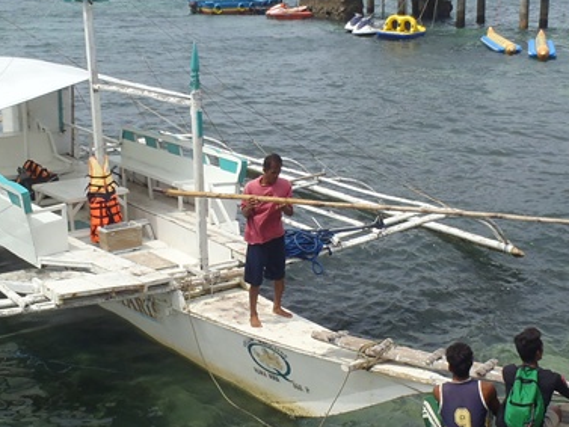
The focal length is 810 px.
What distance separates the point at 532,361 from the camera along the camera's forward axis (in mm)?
6373

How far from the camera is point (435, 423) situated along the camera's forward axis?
704 cm

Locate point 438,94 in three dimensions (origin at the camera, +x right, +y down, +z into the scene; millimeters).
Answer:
(5697, -4419, 29445)

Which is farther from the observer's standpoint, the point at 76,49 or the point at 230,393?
the point at 76,49

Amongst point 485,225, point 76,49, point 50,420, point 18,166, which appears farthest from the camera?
point 76,49

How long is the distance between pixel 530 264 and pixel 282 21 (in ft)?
129

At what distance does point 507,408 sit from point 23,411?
5739mm

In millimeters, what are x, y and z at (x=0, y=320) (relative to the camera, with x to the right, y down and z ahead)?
(-3960, 1495, 12072)

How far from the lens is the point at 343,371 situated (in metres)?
8.33

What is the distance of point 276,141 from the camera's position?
22924mm

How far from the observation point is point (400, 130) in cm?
2410

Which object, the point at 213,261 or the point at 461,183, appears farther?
the point at 461,183

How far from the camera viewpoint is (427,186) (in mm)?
18172

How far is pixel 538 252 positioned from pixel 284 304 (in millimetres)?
4945

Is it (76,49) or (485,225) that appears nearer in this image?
(485,225)

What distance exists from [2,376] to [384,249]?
6.92m

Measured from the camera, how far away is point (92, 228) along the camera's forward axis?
11.3 metres

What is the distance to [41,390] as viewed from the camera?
1016 centimetres

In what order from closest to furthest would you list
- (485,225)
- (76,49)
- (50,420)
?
(50,420)
(485,225)
(76,49)

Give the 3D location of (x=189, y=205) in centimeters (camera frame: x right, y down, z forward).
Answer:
(-138, -12, 1221)

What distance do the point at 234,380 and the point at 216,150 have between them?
392 cm

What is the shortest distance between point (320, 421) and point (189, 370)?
208cm

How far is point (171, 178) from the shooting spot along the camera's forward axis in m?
12.1
